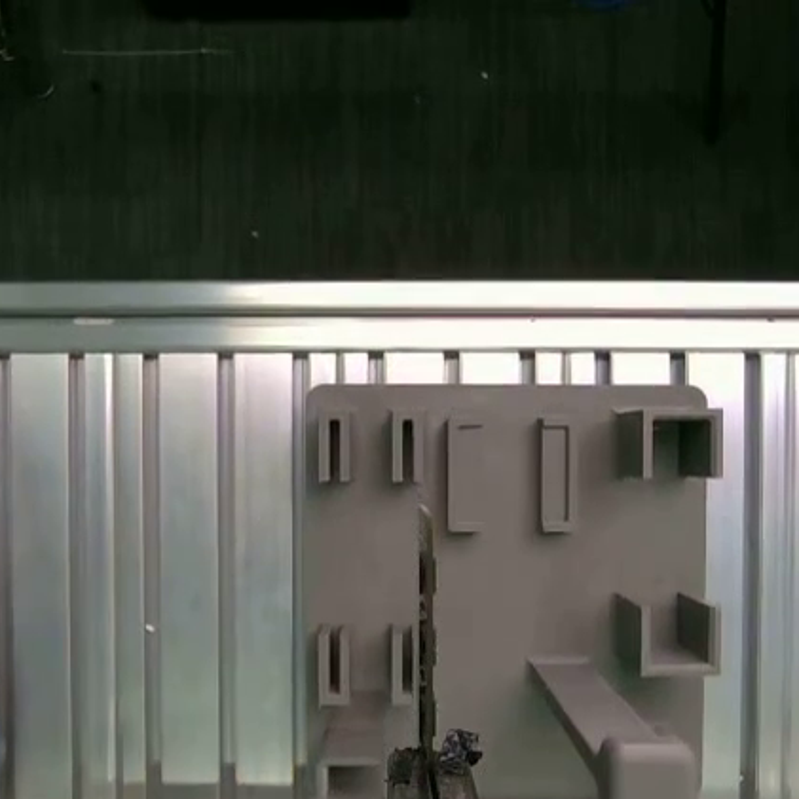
### Estimate the grey holder block seen at (661, 640)'s real width, not how big it looks in the image.
[A] 29 mm [B] 50 mm [C] 17 mm [D] 10 mm
B

